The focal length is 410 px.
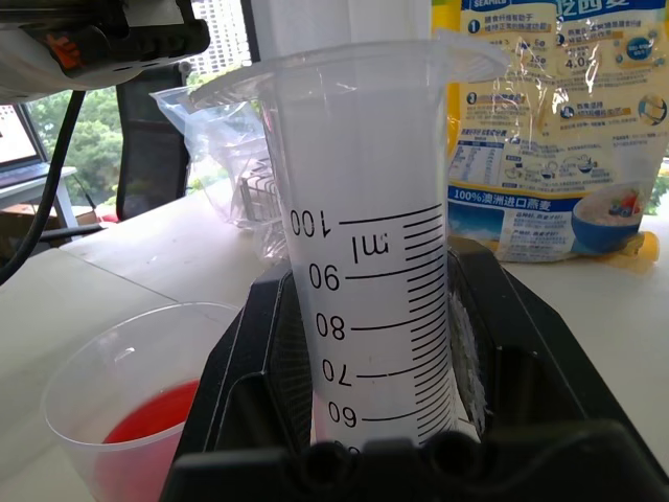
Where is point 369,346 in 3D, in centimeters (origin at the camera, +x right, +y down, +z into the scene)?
(0.8, 1.8, 7.9)

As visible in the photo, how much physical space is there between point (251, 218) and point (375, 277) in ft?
1.424

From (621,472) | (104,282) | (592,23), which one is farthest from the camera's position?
(104,282)

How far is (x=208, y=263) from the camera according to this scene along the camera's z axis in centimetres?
48.5

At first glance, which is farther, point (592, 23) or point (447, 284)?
point (592, 23)

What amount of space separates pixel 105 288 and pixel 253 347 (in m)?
0.457

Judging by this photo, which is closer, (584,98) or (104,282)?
(584,98)

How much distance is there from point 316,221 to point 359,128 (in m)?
0.018

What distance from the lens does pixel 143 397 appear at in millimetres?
200

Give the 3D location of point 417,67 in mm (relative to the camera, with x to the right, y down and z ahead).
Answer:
(15, -30, 67)

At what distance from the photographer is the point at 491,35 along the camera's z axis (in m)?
0.334

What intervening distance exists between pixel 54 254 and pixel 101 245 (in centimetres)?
6.2

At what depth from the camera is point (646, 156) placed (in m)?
0.333

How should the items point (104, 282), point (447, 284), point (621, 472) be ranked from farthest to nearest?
point (104, 282) → point (447, 284) → point (621, 472)

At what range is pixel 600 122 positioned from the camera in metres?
0.330

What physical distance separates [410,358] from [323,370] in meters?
0.018

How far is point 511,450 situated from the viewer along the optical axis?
5.5cm

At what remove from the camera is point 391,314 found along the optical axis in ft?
0.252

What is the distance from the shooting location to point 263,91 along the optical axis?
0.073 meters

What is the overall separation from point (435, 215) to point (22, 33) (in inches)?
5.32

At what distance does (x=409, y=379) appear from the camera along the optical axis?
8.1 centimetres

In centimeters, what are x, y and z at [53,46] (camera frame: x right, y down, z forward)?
(-8.2, -6.1, 12.1)
